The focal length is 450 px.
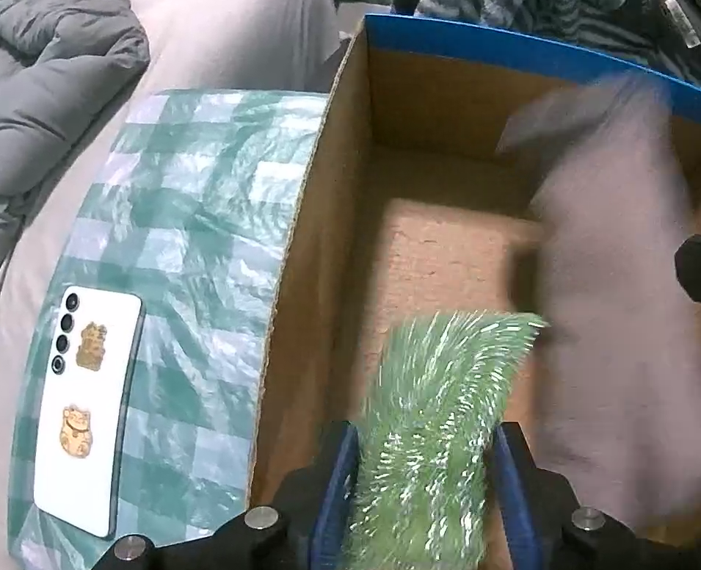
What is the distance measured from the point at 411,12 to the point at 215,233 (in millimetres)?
290

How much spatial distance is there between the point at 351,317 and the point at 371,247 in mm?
45

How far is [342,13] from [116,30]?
0.91 meters

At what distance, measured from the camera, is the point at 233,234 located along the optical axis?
0.938ft

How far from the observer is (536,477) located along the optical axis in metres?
0.09

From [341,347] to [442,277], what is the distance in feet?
0.24

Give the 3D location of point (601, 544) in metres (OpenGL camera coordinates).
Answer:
(0.042, -0.045, -0.060)

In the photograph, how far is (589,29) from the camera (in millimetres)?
382

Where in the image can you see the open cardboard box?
(322, 278)

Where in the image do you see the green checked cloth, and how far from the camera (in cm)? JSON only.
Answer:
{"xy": [183, 233], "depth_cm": 28.9}

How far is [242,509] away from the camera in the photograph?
22.9cm

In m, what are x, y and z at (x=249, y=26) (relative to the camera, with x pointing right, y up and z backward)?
(-0.216, 0.506, -0.768)

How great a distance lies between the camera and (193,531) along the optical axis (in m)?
0.23

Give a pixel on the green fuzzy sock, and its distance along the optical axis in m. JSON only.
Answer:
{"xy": [440, 439], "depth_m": 0.116}

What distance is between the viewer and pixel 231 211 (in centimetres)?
29.2

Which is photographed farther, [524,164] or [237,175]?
[237,175]

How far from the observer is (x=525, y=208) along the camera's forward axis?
27.1 cm

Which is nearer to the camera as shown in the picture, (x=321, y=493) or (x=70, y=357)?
(x=321, y=493)

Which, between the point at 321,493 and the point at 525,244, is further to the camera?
the point at 525,244

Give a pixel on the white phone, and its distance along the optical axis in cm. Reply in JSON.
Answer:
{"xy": [87, 410], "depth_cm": 25.1}

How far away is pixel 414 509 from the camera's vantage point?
106mm
